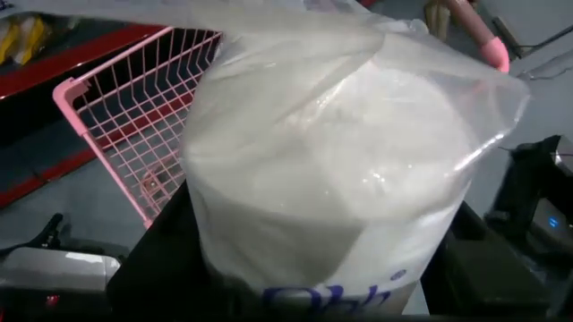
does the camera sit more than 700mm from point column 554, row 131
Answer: Yes.
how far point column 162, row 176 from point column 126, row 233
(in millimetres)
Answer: About 233mm.
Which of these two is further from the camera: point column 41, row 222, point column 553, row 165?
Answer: Point column 553, row 165.
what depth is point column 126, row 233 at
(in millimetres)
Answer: About 1051mm.
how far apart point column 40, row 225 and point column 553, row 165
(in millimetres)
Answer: About 2023mm.
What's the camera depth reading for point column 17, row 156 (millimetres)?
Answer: About 927mm.
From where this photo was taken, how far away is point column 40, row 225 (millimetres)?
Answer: About 970mm.
